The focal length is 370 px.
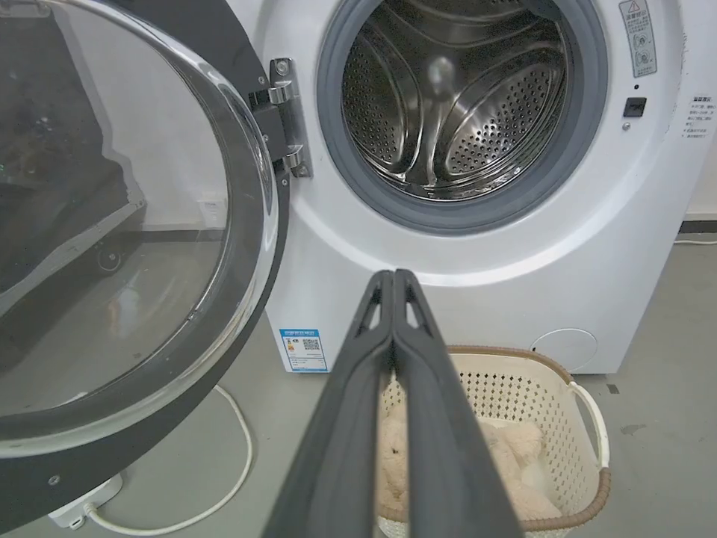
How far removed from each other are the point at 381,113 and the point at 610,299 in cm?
55.5

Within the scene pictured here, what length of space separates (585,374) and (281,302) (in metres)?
0.570

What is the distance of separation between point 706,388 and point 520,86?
0.671m

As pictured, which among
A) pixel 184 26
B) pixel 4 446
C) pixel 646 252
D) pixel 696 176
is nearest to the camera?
pixel 4 446

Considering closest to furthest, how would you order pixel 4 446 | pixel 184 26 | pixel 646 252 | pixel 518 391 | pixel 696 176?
1. pixel 4 446
2. pixel 184 26
3. pixel 696 176
4. pixel 646 252
5. pixel 518 391

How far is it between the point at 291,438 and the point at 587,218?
0.573 metres

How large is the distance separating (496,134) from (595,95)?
0.380 metres

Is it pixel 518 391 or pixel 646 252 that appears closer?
pixel 646 252

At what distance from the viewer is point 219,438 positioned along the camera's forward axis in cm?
65.2

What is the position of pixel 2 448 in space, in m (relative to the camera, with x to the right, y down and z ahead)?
(-0.196, 0.099, 0.214)

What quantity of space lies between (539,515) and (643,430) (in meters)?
0.305

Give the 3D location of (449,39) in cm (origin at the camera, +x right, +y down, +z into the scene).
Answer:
(17.1, -43.6, 66.0)

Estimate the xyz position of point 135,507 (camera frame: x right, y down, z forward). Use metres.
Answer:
(-0.332, 0.357, 0.577)

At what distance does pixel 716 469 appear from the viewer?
0.473 meters

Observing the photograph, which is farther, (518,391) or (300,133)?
(518,391)

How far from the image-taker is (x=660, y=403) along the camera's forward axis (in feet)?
1.879

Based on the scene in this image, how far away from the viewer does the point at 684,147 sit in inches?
14.77

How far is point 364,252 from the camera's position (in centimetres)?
54.8

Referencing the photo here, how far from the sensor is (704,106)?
13.67 inches

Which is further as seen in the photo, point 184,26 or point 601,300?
point 601,300

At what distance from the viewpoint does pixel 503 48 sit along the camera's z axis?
2.162 feet

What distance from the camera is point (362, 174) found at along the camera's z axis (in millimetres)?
483

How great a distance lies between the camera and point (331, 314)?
60.6cm
